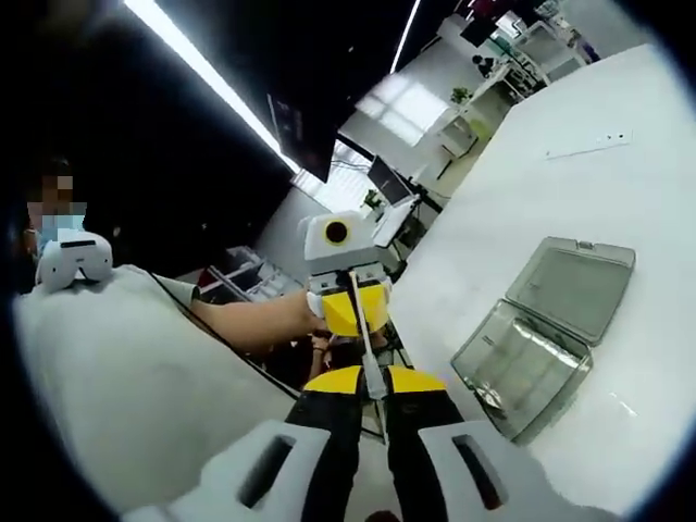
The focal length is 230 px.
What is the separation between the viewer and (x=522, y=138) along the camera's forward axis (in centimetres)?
55.8

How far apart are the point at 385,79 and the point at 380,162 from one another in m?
4.55

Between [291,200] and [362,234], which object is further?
[291,200]

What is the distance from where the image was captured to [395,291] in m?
0.79

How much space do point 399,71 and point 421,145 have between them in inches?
74.46

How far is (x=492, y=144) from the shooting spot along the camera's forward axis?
0.81 metres

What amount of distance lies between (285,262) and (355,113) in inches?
136.35

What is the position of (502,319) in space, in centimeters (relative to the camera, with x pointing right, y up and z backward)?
(19.5, -7.8, -27.8)

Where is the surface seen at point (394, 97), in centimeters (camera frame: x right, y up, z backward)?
(60.5, 355.2, -390.7)

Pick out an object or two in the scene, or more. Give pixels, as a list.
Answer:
- clear open case (549, 332)
- white worktop (576, 185)

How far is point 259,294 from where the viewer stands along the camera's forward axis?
7.525 feet

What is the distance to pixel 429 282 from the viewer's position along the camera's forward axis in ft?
2.01

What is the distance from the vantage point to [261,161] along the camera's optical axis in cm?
312.3

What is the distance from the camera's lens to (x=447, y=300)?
0.48 metres

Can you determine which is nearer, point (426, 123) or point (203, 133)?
point (203, 133)

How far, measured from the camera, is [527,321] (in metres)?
0.24

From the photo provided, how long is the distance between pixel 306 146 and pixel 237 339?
91.5 centimetres

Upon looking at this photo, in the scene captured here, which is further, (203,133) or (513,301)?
(203,133)
